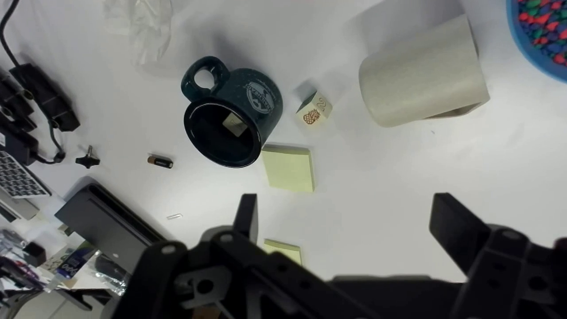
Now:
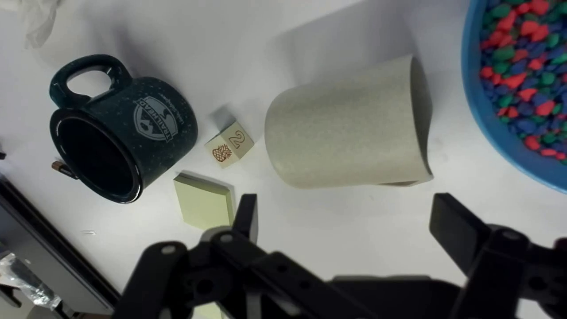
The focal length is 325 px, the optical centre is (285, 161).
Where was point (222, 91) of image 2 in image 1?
[305, 68]
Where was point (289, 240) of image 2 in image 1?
[362, 183]
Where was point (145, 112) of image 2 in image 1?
[253, 94]
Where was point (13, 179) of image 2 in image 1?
[103, 181]
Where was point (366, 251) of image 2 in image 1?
[430, 179]
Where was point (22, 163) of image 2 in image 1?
[113, 165]
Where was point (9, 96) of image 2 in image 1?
[108, 107]
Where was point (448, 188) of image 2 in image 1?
[496, 110]
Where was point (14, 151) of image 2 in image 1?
[107, 155]
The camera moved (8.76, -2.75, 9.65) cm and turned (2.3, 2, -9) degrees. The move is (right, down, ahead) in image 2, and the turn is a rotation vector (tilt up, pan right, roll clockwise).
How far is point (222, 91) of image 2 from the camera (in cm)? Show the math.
Match in image 1: (305, 68)
Lens distortion: small
Corrected for the turn = (305, 68) rotated by (-2.3, -2, 9) degrees = (307, 85)
Parallax in x = 307 - 222 = 85 px
Pixels from centre = 307 - 285 = 22 px
Depth = (focal length · move right - pixels from centre · move ahead) / parallax = (325 · 8.76 - 22 · 9.65) / 85 = (2847 - 212.3) / 85 = 2634.7 / 85 = 31.0 cm
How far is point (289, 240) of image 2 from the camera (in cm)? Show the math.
Match in image 1: (362, 183)
Lens distortion: small
Corrected for the turn = (362, 183) rotated by (-2.3, -2, 9) degrees = (345, 207)
Parallax in x = 345 - 289 = 56 px
Pixels from centre = 345 - 285 = 60 px
Depth = (focal length · move right - pixels from centre · move ahead) / parallax = (325 · 8.76 - 60 · 9.65) / 56 = (2847 - 579) / 56 = 2268 / 56 = 40.5 cm
